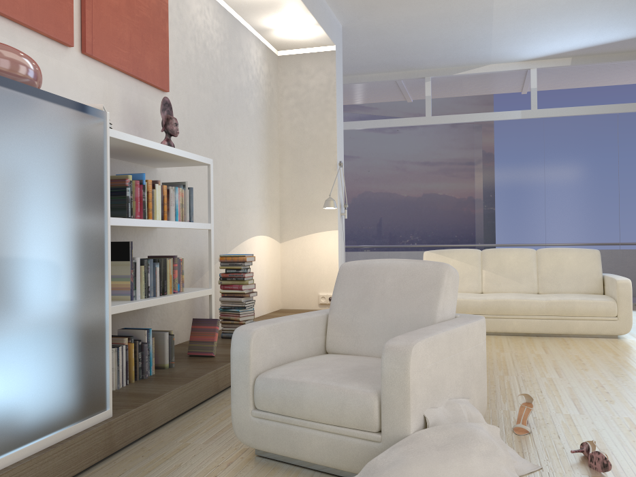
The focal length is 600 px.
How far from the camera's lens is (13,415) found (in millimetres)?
2196

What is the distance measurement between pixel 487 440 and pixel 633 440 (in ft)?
3.44

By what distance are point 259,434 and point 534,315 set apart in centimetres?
402

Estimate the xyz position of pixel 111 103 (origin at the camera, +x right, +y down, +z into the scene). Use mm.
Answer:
(-1349, -878, 3951)

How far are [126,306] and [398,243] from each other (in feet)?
39.1

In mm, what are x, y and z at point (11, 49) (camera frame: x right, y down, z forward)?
(-1183, -730, 2339)

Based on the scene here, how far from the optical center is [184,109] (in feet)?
16.1

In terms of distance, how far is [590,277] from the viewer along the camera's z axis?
6.28 metres

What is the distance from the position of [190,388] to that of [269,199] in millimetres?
3662

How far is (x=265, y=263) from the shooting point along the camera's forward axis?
6.68 metres

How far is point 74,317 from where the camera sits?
2.53m

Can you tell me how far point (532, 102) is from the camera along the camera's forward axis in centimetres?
888

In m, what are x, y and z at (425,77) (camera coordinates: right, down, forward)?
(1.66, -2.48, 9.29)

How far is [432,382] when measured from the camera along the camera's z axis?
2376 millimetres

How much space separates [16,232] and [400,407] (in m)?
1.56

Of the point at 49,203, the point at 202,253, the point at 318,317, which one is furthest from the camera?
the point at 202,253

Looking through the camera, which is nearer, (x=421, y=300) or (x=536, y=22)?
(x=421, y=300)

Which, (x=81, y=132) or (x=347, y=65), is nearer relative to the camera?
(x=81, y=132)

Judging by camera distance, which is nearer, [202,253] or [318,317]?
[318,317]

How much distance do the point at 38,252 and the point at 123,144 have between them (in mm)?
1220

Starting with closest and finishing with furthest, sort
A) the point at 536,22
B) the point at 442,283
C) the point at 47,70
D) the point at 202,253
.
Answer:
1. the point at 442,283
2. the point at 47,70
3. the point at 202,253
4. the point at 536,22

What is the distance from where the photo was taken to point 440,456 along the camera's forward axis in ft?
6.94

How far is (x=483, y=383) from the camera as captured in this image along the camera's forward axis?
2.87 m
